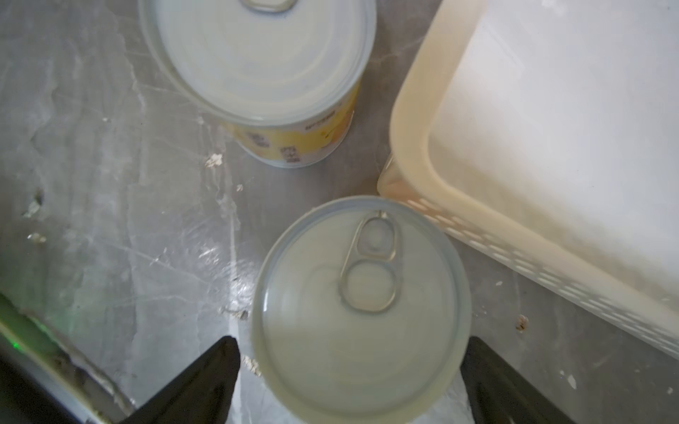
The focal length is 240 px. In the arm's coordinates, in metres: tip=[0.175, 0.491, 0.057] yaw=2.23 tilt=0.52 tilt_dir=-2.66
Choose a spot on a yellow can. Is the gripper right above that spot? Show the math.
Yellow can: pixel (256, 59)
Spot straight below the gripper: (337, 308)
Offset right in the image: about -0.032 m
Offset up in the image: about 0.097 m
Image right, in the arm's axes = (cos(yaw), sin(yaw)) = (cos(2.23), sin(2.23)) = (-0.612, 0.790)
Image up, in the arm's axes = (-sin(yaw), cos(yaw)) = (-0.790, -0.612)
Move = offset right * image right + offset up * image up = -0.032 * (-0.612, 0.790) + 0.097 * (-0.790, -0.612) = (-0.057, -0.085) m
New position = tip + move = (0.175, 0.491) + (-0.057, -0.085) = (0.118, 0.406) m
Distance to move = sqrt((-0.057)^2 + (-0.085)^2) = 0.102 m
Lined up (within 0.02 m)? 0.102 >= 0.02, so no
